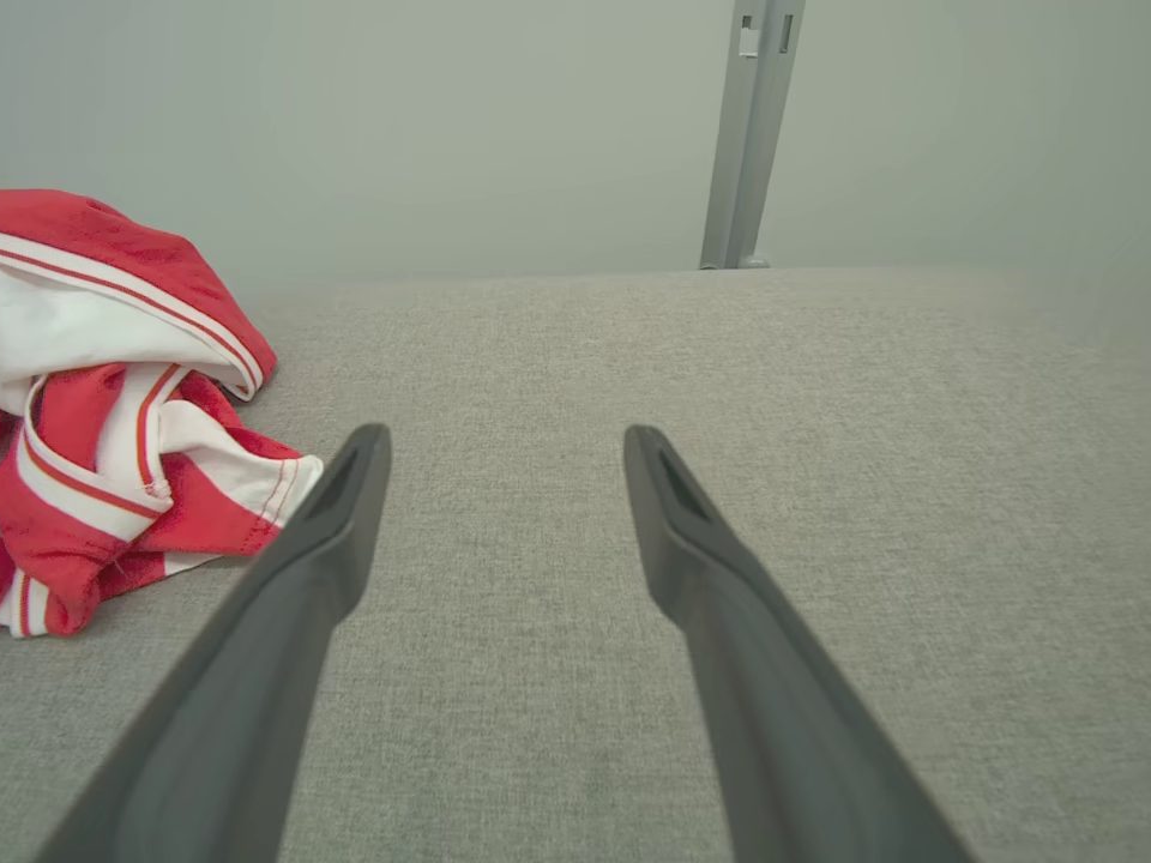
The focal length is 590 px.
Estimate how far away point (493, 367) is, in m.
0.309
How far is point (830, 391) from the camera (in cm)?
27.3
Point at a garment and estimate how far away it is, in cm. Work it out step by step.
Pixel: (23, 421)
Edge pixels: (37, 635), (63, 192)
Apparent size = √((63 − 37)² + (635 − 192)²) = 444 px
True size ≈ 17.6 cm
Depth = focal length × true size / apparent size = 590 × 17.6 / 444 = 23.4 cm
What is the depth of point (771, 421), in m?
0.260
